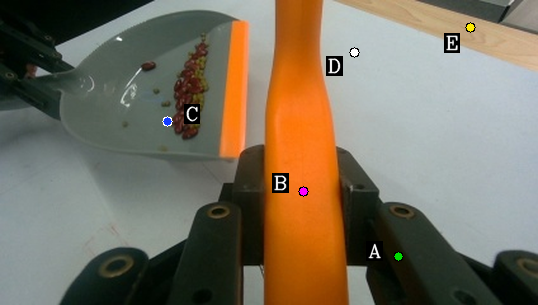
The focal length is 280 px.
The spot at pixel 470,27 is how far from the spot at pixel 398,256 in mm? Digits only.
425
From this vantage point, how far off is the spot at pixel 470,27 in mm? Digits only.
359
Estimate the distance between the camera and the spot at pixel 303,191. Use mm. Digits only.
81
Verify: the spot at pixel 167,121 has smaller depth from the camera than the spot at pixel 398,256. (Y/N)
N.
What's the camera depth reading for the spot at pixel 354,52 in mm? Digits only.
325
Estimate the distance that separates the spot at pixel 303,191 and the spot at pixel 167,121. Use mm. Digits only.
185
